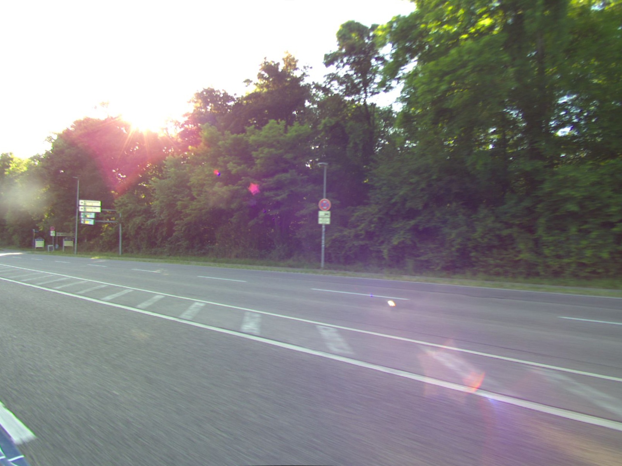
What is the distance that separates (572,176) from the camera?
14.0 metres

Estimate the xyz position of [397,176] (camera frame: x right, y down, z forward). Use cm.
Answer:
(420, -270, 1912)

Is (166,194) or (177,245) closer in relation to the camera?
(166,194)

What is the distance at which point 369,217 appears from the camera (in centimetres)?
1885

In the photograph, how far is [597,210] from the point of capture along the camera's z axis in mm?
13984

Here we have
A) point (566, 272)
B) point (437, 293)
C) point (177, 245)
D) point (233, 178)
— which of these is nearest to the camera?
point (437, 293)

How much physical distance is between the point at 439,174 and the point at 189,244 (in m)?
20.9

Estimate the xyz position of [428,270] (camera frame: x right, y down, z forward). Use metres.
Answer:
(5.20, 1.61, 17.49)

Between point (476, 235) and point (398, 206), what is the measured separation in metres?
4.30

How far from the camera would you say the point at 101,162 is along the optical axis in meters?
40.9

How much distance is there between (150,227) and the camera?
33123 mm

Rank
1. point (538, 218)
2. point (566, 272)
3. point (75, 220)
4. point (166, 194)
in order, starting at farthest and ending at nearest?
point (75, 220) > point (166, 194) > point (538, 218) > point (566, 272)

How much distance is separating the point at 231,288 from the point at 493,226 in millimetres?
10523

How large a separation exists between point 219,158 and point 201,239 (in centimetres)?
866

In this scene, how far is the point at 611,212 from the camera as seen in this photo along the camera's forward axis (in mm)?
13359

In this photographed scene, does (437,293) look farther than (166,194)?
No

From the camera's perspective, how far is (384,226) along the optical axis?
61.9 feet

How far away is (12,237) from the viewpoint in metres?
70.3

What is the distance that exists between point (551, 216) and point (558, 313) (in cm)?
836

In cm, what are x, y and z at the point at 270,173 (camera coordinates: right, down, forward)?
(-232, -335, 2228)

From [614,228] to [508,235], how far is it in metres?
3.18

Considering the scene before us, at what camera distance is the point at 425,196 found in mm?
17574

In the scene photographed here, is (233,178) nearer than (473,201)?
No
